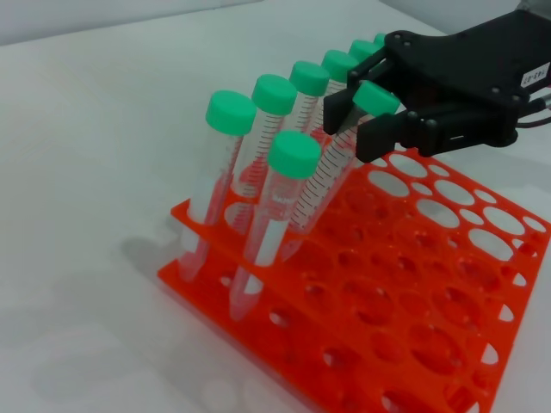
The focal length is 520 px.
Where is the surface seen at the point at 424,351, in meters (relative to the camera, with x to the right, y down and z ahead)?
(0.074, 0.069, 0.254)

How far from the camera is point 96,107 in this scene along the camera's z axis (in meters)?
0.404

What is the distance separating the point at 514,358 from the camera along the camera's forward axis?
0.327m

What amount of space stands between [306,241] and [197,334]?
0.249 ft

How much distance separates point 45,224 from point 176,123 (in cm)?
15.5

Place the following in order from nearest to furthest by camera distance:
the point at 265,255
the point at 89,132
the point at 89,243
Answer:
1. the point at 265,255
2. the point at 89,243
3. the point at 89,132

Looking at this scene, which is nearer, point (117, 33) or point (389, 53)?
point (389, 53)

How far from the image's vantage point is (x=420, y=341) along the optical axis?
0.257 meters

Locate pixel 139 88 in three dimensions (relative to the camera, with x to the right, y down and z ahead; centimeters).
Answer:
(-11.0, -10.2, 44.6)

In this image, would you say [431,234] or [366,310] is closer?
[366,310]

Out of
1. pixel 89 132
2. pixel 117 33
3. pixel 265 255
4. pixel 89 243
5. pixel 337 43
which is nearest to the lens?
pixel 265 255

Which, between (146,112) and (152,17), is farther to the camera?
(152,17)

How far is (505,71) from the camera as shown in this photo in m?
0.244

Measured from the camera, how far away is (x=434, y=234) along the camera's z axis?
32.6 cm

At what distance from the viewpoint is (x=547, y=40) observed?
259 millimetres

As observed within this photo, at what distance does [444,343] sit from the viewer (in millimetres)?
259

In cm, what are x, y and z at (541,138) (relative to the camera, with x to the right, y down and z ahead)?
(32.8, -8.5, 64.0)

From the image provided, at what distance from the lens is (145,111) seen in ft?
1.383

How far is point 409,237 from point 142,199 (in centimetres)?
17.0

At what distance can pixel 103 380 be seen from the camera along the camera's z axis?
0.782 feet

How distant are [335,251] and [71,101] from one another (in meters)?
0.241

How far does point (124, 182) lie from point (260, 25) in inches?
14.90

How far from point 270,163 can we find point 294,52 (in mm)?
426
